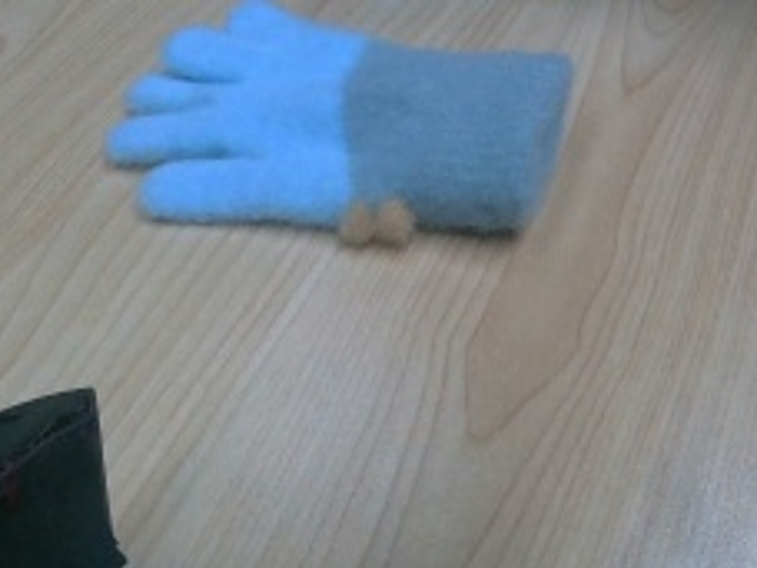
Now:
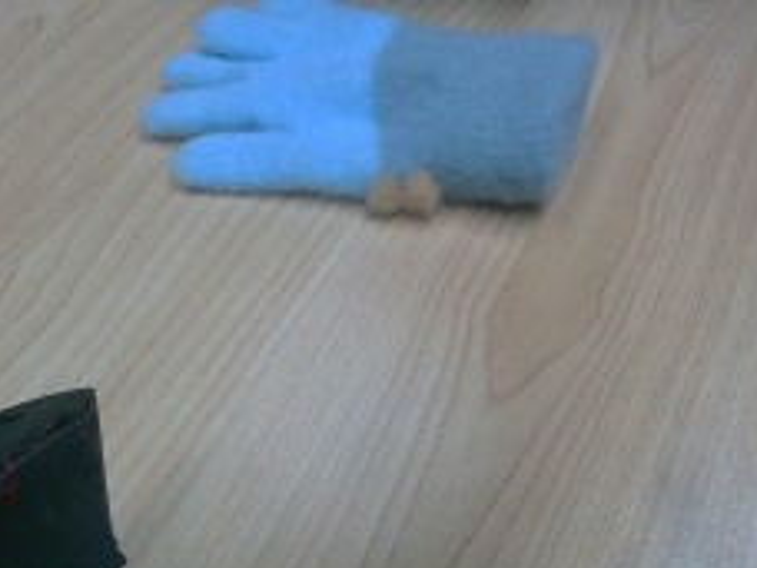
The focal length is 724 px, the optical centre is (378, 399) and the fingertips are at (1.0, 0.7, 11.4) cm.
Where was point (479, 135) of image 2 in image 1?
[453, 161]
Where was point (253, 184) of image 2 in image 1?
[221, 214]
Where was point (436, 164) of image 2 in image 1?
[409, 191]
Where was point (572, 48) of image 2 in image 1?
[546, 66]
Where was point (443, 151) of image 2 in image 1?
[416, 177]
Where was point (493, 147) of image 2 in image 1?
[466, 173]
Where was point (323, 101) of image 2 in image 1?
[292, 125]
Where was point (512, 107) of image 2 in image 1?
[486, 131]
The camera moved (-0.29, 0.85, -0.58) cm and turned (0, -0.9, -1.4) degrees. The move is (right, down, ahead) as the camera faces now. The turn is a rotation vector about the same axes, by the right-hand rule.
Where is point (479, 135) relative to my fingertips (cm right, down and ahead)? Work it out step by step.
Match in image 1: (453, 161)
Lens distortion: small
Without the rotation = (453, 161) rotated by (0, 0.9, 1.4) degrees = (470, 163)
Shift in y = 163 - 135 = 28 px
Pixels from centre = 163 - 399 = -236 px
Depth = (focal length * move down - pixels from centre * move ahead) / shift = (724 * 0.85 - (-236) * (-0.58)) / 28 = (615.4 - 136.88) / 28 = 478.52 / 28 = 17.1 cm
Right of the camera = (x - centre x) * depth / focal length = (479 - 378) * 17.1 / 724 = 2.4 cm
Down from the camera = (y - centre y) * depth / focal length = (135 - 399) * 17.1 / 724 = -6.2 cm
From the fingertips = (right, down, depth) - fingertips = (2.4, -6.2, 17.1) - (1.0, 0.7, 11.4) = (1.4, -6.9, 5.7) cm
Between the fingers? no
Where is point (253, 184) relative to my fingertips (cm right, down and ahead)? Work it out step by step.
Match in image 1: (221, 214)
Lens distortion: small
Without the rotation = (221, 214) rotated by (0, 0.9, 1.4) degrees = (237, 211)
Shift in y = 211 - 184 = 27 px
Pixels from centre = 211 - 399 = -188 px
Depth = (focal length * move down - pixels from centre * move ahead) / shift = (724 * 0.85 - (-188) * (-0.58)) / 27 = (615.4 - 109.04) / 27 = 506.36 / 27 = 18.8 cm
Right of the camera = (x - centre x) * depth / focal length = (253 - 378) * 18.8 / 724 = -3.2 cm
Down from the camera = (y - centre y) * depth / focal length = (184 - 399) * 18.8 / 724 = -5.6 cm
From the fingertips = (right, down, depth) - fingertips = (-3.2, -5.6, 18.8) - (1.0, 0.7, 11.4) = (-4.2, -6.3, 7.4) cm
Between the fingers? no
